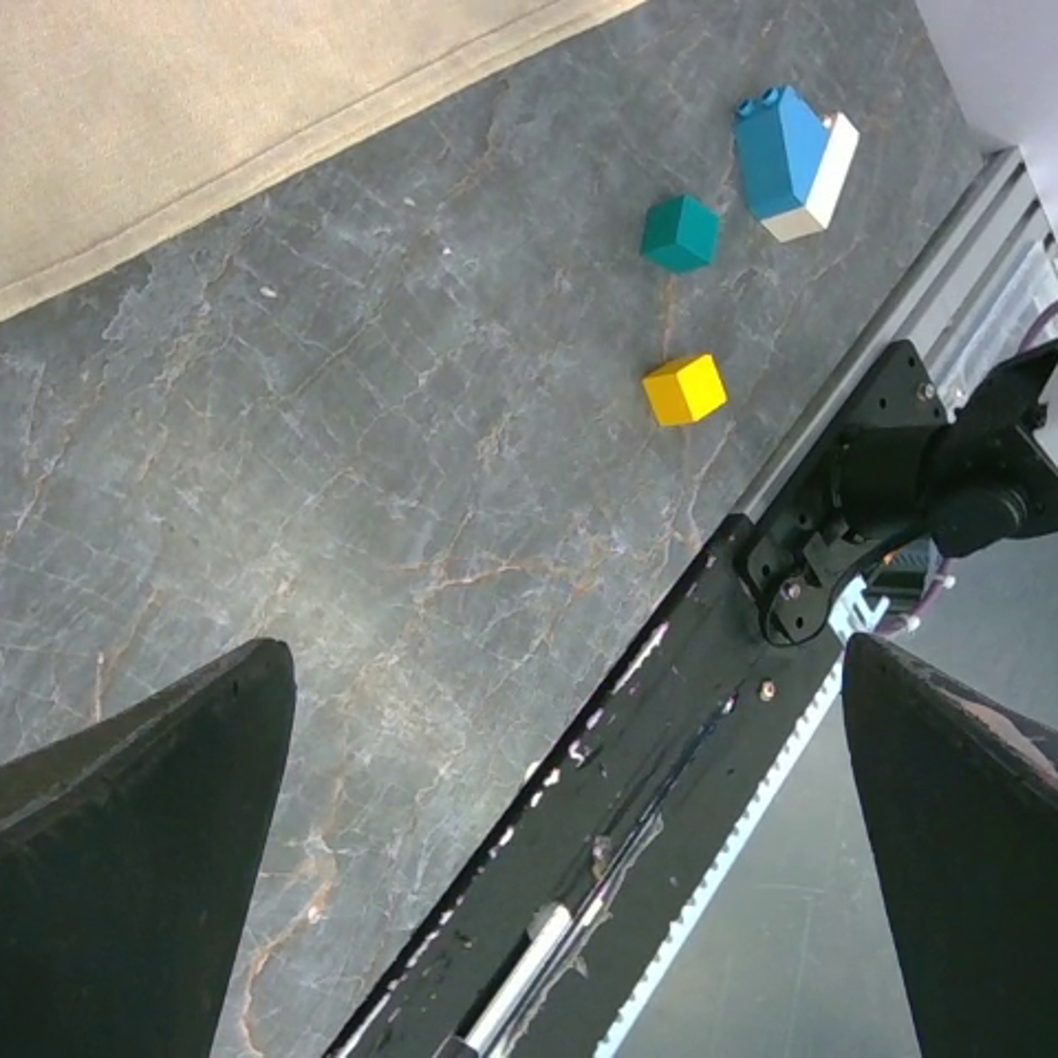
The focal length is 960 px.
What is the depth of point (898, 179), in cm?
58.9
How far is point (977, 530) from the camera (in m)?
0.455
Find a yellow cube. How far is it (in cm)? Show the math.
Pixel: (686, 391)
Endpoints: (649, 402), (720, 379)
Size in the image = √((720 - 649)² + (402 - 379)²) = 75 px
Real size ≈ 3.6 cm
Depth = focal length × real size / size in the image = 960 × 3.6 / 75 = 46.1 cm
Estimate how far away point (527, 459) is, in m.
0.423
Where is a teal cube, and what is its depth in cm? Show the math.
Pixel: (679, 221)
Endpoints: (679, 197), (679, 272)
Size in the image = 272 - 197 = 75 px
Real size ≈ 3.4 cm
Depth = focal length × real size / size in the image = 960 × 3.4 / 75 = 43.5 cm
